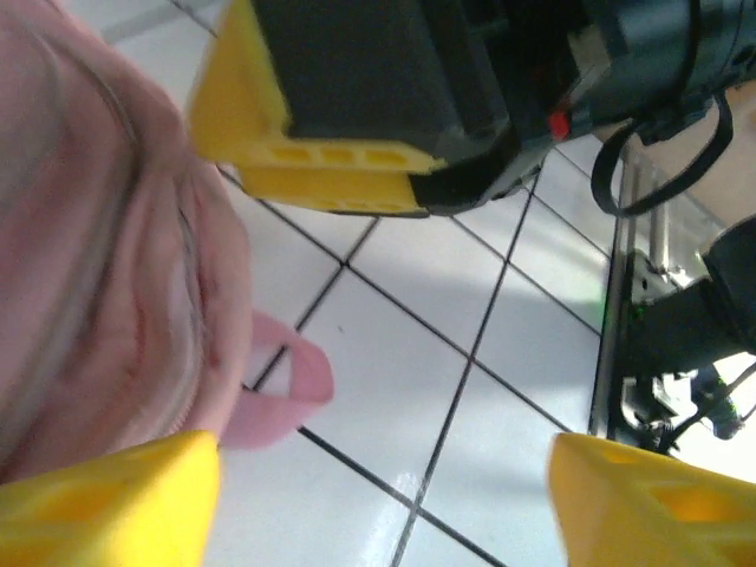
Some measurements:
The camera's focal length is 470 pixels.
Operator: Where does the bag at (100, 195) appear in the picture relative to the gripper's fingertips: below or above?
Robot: above
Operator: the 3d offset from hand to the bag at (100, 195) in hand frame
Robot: 11.7 cm left, 2.0 cm up, 12.2 cm forward
